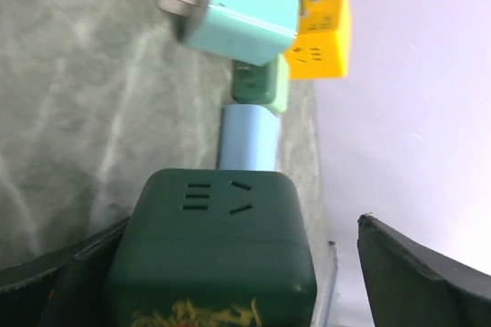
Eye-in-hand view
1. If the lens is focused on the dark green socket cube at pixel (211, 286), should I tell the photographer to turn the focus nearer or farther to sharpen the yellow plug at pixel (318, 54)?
farther
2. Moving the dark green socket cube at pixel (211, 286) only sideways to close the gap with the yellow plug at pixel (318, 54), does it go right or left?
right
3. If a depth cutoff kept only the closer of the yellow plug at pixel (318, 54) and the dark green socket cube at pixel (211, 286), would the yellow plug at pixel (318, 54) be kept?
no
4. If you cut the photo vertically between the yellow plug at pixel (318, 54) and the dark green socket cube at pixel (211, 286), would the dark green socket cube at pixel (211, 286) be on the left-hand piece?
yes
